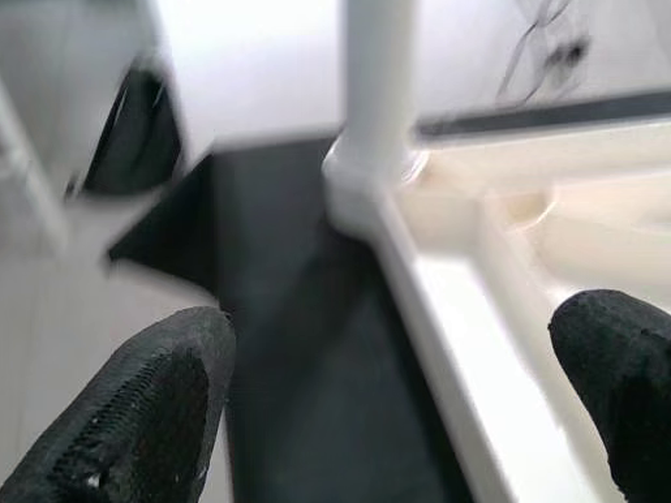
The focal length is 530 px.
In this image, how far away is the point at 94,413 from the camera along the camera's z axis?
0.067m

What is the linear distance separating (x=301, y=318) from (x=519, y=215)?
127 millimetres

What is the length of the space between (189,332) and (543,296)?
17.1cm

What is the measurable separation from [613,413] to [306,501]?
128 millimetres

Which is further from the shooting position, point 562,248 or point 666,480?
point 562,248

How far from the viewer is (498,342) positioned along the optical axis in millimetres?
223

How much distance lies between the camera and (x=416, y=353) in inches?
8.94

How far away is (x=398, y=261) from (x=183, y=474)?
182 mm

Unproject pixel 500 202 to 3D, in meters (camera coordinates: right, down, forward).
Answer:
(0.088, -0.026, 0.276)

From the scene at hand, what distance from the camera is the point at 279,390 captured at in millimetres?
212

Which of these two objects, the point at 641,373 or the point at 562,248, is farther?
the point at 562,248

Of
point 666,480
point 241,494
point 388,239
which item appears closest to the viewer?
point 666,480

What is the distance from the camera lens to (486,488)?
0.168 m

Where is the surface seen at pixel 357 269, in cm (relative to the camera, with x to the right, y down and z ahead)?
(1.1, 0.9, 26.8)

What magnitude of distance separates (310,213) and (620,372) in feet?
0.765

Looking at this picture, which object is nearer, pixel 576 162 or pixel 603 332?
pixel 603 332

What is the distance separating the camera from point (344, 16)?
246 millimetres

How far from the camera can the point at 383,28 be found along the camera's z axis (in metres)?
0.235

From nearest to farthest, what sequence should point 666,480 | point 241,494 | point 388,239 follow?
point 666,480 < point 241,494 < point 388,239

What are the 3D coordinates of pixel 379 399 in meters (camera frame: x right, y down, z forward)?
(0.018, 0.059, 0.208)

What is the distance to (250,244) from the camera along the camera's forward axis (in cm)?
27.9

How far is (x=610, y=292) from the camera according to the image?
91mm
